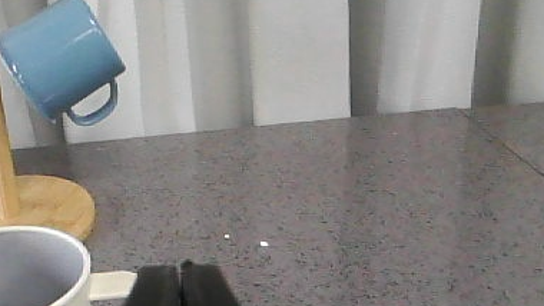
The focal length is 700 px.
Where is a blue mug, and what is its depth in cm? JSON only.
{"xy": [57, 55], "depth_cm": 46.1}
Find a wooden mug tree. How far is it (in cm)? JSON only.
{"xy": [6, 198], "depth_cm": 51.4}
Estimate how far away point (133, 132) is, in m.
0.663
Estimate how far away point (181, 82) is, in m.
0.649
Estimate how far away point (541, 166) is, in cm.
55.8
